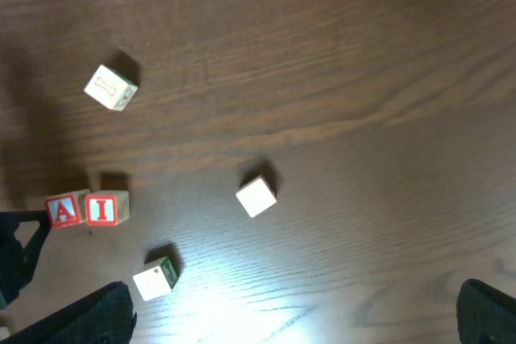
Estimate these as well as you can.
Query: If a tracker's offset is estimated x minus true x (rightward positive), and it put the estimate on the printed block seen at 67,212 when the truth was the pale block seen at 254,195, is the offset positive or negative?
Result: negative
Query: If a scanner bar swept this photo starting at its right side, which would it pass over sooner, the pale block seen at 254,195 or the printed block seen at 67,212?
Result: the pale block
